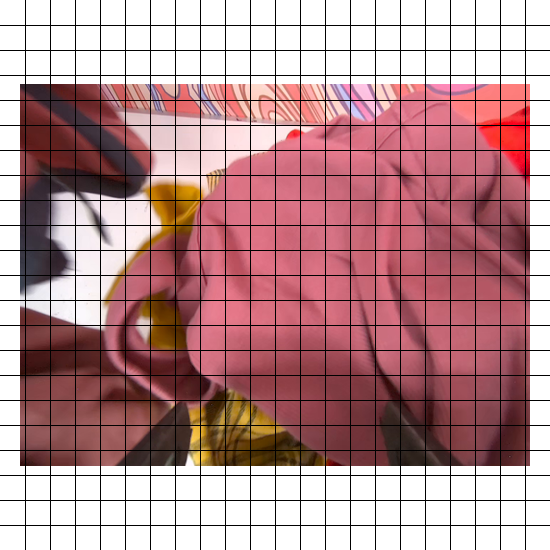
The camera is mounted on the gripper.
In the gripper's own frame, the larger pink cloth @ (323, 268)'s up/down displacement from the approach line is 1.4 inches up.
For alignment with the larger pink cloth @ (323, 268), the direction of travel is right.
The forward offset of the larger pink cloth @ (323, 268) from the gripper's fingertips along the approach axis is 2.0 inches.
